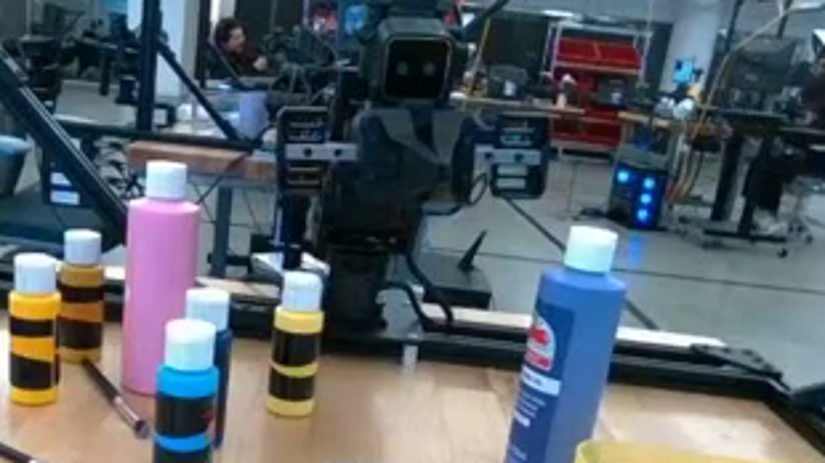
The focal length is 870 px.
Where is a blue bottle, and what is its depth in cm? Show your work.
Pixel: (584, 294)
Endpoints: (527, 351), (608, 369)
Span in pixels = sqrt((608 - 527)**2 + (369 - 351)**2) = 83 px
True span ~ 4.8 cm
Distance from the camera = focal length * true span / span in pixels = 870 * 4.8 / 83 = 50.3 cm
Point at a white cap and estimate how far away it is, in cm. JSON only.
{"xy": [187, 333], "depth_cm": 46.2}
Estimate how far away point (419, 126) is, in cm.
56.1
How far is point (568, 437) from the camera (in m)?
0.526
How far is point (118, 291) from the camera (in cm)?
81.9
